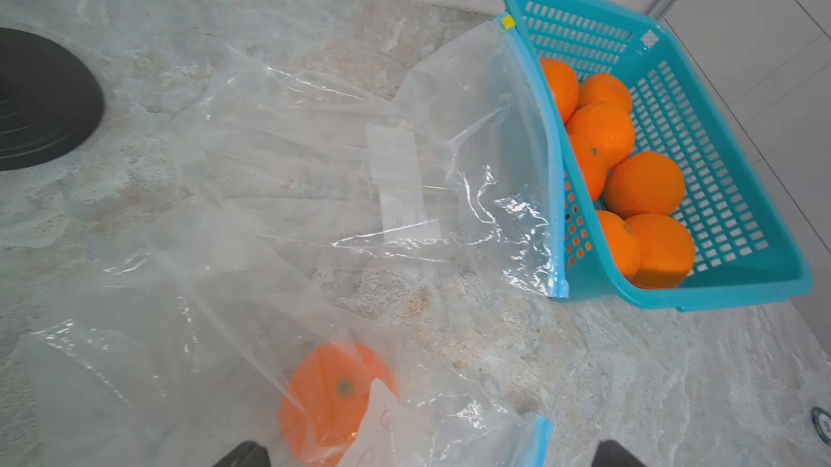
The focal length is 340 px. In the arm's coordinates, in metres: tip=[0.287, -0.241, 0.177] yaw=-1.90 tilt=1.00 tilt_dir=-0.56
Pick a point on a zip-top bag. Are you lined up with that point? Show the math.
Zip-top bag: at (112, 360)
Spot straight below the gripper: (355, 446)
Offset right in the picture ≈ -0.152 m
Offset up in the picture ≈ 0.044 m
Picture right, in the arm's axes = (cos(yaw), sin(yaw)) = (cos(-1.90), sin(-1.90)) = (-0.323, -0.946)
Picture up, in the arm's axes = (-sin(yaw), cos(yaw)) = (0.946, -0.323)
Move = offset right × picture right + offset up × picture up = -0.152 × (-0.323, -0.946) + 0.044 × (0.946, -0.323) = (0.091, 0.130) m
Goal = tip + move = (0.287, -0.241) + (0.091, 0.130) = (0.378, -0.111) m
Length of the move = √(0.091² + 0.130²) = 0.159 m
Lined up (within 0.02 m)? 0.159 ≥ 0.02, so no
